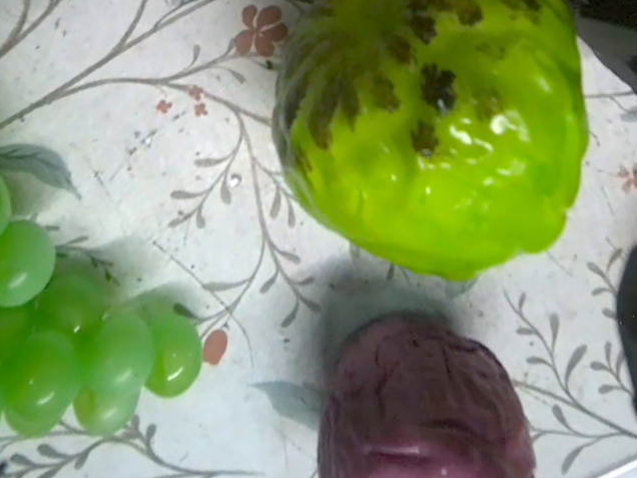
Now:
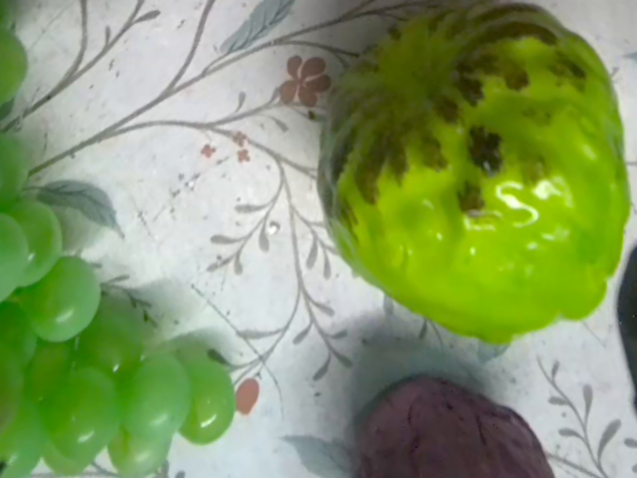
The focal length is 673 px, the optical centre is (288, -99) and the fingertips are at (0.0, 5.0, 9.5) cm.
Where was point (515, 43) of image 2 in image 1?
out of view
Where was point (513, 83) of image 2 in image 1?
[466, 18]
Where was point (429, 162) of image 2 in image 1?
[382, 103]
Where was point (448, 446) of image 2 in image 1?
[415, 382]
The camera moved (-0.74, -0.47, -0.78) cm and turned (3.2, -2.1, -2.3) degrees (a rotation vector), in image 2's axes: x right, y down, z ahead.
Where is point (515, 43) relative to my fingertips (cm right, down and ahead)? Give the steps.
Match in image 1: out of view, so can't triangulate
Depth ~ 15.0 cm
Right of the camera ~ 5.1 cm
Down from the camera ~ 3.0 cm
From the fingertips = (right, down, depth) - fingertips = (5.1, 3.0, 15.0) - (0.0, 5.0, 9.5) = (5.1, -2.0, 5.5) cm
Between the fingers? no
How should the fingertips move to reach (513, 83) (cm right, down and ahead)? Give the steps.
Match in image 1: (466, 18)
Lens distortion: small
Without the rotation = (466, 18) rotated by (-3.2, 2.1, 2.3) degrees = (489, 66)
Shift in x = 489 - 513 = -24 px
Pixels from centre = 489 - 288 = 201 px
Depth = (focal length * move right - pixels from centre * move ahead) / shift = (673 * (-0.74) - 201 * (-0.78)) / (-24) = (-498.02 - (-156.78)) / (-24) = -341.24 / (-24) = 14.2 cm
Right of the camera ~ 4.8 cm
Down from the camera ~ 3.6 cm
From the fingertips = (right, down, depth) - fingertips = (4.8, 3.6, 14.2) - (0.0, 5.0, 9.5) = (4.8, -1.4, 4.7) cm
Between the fingers? no
